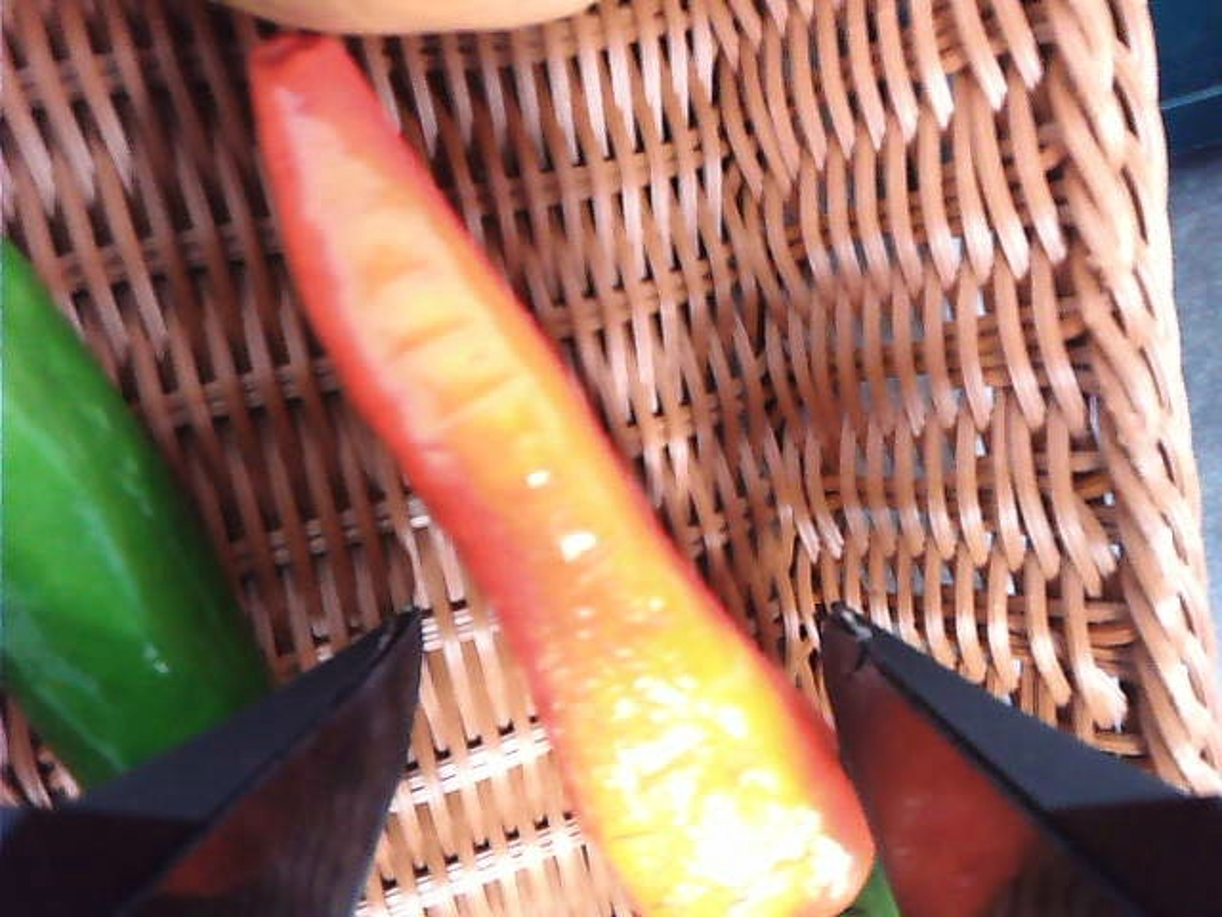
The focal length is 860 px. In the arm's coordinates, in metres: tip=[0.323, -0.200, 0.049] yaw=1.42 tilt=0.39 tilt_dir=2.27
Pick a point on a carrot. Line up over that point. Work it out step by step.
Carrot: at (707, 782)
Where the gripper would land: (632, 668)
Offset right in the image ≈ 0.007 m
Offset up in the image ≈ -0.013 m
Image right, in the arm's axes = (cos(yaw), sin(yaw)) = (cos(1.42), sin(1.42)) = (0.150, 0.989)
Image up, in the arm's axes = (-sin(yaw), cos(yaw)) = (-0.989, 0.150)
Move = offset right × image right + offset up × image up = 0.007 × (0.150, 0.989) + (-0.013) × (-0.989, 0.150) = (0.014, 0.005) m
Target = tip + move = (0.323, -0.200) + (0.014, 0.005) = (0.337, -0.195) m
Distance to move = √(0.014² + 0.005²) = 0.015 m
Lined up to begin with (within 0.02 m)? 0.015 < 0.02, so yes
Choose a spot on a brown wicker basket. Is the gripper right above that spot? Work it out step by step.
Brown wicker basket: at (837, 249)
Where the gripper would land: (632, 668)
Offset right in the image ≈ 0.038 m
Offset up in the image ≈ 0.062 m
Image right, in the arm's axes = (cos(yaw), sin(yaw)) = (cos(1.42), sin(1.42)) = (0.150, 0.989)
Image up, in the arm's axes = (-sin(yaw), cos(yaw)) = (-0.989, 0.150)
Move = offset right × image right + offset up × image up = 0.038 × (0.150, 0.989) + 0.062 × (-0.989, 0.150) = (-0.056, 0.047) m
Target = tip + move = (0.323, -0.200) + (-0.056, 0.047) = (0.267, -0.153) m
Distance to move = √((-0.056)² + 0.047²) = 0.073 m
Lined up (within 0.02 m)? 0.073 ≥ 0.02, so no
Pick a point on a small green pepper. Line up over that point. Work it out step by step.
Small green pepper: at (128, 650)
Where the gripper would land: (632, 668)
Offset right in the image ≈ -0.063 m
Offset up in the image ≈ 0.009 m
Image right, in the arm's axes = (cos(yaw), sin(yaw)) = (cos(1.42), sin(1.42)) = (0.150, 0.989)
Image up, in the arm's axes = (-sin(yaw), cos(yaw)) = (-0.989, 0.150)
Move = offset right × image right + offset up × image up = -0.063 × (0.150, 0.989) + 0.009 × (-0.989, 0.150) = (-0.018, -0.061) m
Target = tip + move = (0.323, -0.200) + (-0.018, -0.061) = (0.305, -0.261) m
Distance to move = √((-0.018)² + (-0.061)²) = 0.064 m
Lined up to begin with (within 0.02 m)? 0.064 ≥ 0.02, so no
